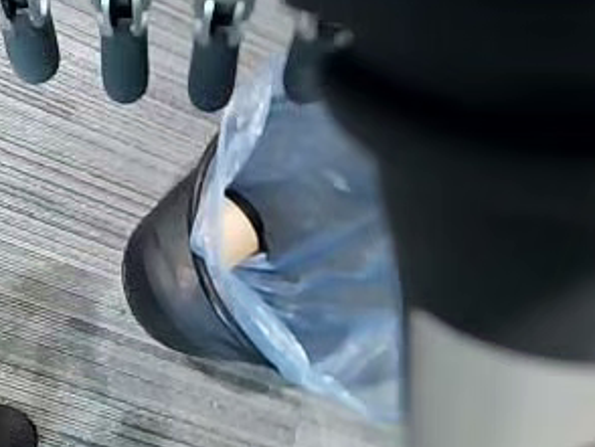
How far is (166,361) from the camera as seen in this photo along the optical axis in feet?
2.102

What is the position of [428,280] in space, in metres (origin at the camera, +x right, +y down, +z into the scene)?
(0.014, 0.006, 0.074)

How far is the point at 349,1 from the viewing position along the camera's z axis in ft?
0.210

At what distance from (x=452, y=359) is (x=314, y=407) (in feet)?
2.167

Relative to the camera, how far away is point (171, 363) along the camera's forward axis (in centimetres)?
64.2

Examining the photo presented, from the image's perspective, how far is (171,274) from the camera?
0.533 meters

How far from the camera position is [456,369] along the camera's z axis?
78mm

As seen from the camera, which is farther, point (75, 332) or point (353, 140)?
point (75, 332)

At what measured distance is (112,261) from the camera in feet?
2.055

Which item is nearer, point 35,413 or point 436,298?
point 436,298

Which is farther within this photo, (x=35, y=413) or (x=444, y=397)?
(x=35, y=413)

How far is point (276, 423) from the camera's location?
0.687 metres

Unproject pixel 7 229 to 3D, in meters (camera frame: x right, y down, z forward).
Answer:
(-0.281, 0.007, 0.585)

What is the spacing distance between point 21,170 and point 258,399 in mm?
341

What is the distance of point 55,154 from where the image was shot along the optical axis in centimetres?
61.4

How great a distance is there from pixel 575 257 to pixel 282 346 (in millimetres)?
392

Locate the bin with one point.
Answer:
[294,251]

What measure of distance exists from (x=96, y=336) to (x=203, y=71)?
494 millimetres
